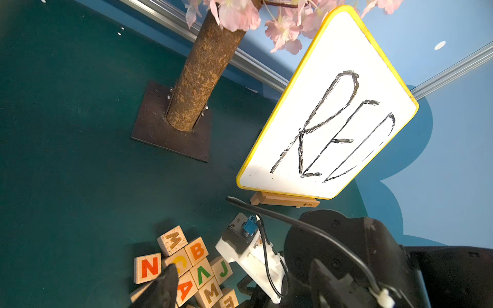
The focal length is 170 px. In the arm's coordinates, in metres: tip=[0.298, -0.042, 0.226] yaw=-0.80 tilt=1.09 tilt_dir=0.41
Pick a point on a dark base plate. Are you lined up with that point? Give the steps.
Dark base plate: at (153, 131)
Going straight down, the gripper lands at: (159, 269)
Gap right in the image ≈ -0.058 m
Gap up in the image ≈ 0.207 m
Image right, in the arm's axes = (cos(yaw), sin(yaw)) = (cos(-0.80), sin(-0.80)) = (0.697, -0.717)
Image up, in the arm's axes = (-sin(yaw), cos(yaw)) = (0.717, 0.697)
Move = gap right × image right + gap up × image up = -0.058 × (0.697, -0.717) + 0.207 × (0.717, 0.697) = (0.108, 0.186) m
Target = tip + move = (0.298, -0.042) + (0.108, 0.186) = (0.406, 0.144) m
Length of the move = √(0.108² + 0.186²) = 0.215 m
Lined up (within 0.02 m)? 0.215 ≥ 0.02, so no
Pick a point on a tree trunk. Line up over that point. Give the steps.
Tree trunk: at (216, 43)
Going straight down, the gripper lands at: (159, 269)
Gap right in the image ≈ -0.020 m (as if seen from straight overhead; perspective puts the point's pixel right of the landing spot)
Gap up in the image ≈ 0.233 m
Image right, in the arm's axes = (cos(yaw), sin(yaw)) = (cos(-0.80), sin(-0.80)) = (0.697, -0.717)
Image up, in the arm's axes = (-sin(yaw), cos(yaw)) = (0.717, 0.697)
Move = gap right × image right + gap up × image up = -0.020 × (0.697, -0.717) + 0.233 × (0.717, 0.697) = (0.153, 0.177) m
Target = tip + move = (0.298, -0.042) + (0.153, 0.177) = (0.451, 0.135) m
Length of the move = √(0.153² + 0.177²) = 0.234 m
Already lined up (within 0.02 m)? 0.234 ≥ 0.02, so no
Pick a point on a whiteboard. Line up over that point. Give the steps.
Whiteboard: at (346, 104)
Going straight down, the gripper lands at: (159, 269)
Gap right in the image ≈ 0.199 m
Gap up in the image ≈ 0.224 m
Image right, in the arm's axes = (cos(yaw), sin(yaw)) = (cos(-0.80), sin(-0.80)) = (0.697, -0.717)
Image up, in the arm's axes = (-sin(yaw), cos(yaw)) = (0.717, 0.697)
Move = gap right × image right + gap up × image up = 0.199 × (0.697, -0.717) + 0.224 × (0.717, 0.697) = (0.299, 0.013) m
Target = tip + move = (0.298, -0.042) + (0.299, 0.013) = (0.597, -0.029) m
Length of the move = √(0.299² + 0.013²) = 0.299 m
Already lined up (within 0.02 m)? 0.299 ≥ 0.02, so no
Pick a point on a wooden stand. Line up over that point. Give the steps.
Wooden stand: at (266, 198)
Going straight down, the gripper lands at: (159, 269)
Gap right in the image ≈ 0.161 m
Gap up in the image ≈ 0.114 m
Image right, in the arm's axes = (cos(yaw), sin(yaw)) = (cos(-0.80), sin(-0.80)) = (0.697, -0.717)
Image up, in the arm's axes = (-sin(yaw), cos(yaw)) = (0.717, 0.697)
Move = gap right × image right + gap up × image up = 0.161 × (0.697, -0.717) + 0.114 × (0.717, 0.697) = (0.194, -0.036) m
Target = tip + move = (0.298, -0.042) + (0.194, -0.036) = (0.492, -0.078) m
Length of the move = √(0.194² + (-0.036)²) = 0.197 m
Already lined up (within 0.02 m)? 0.197 ≥ 0.02, so no
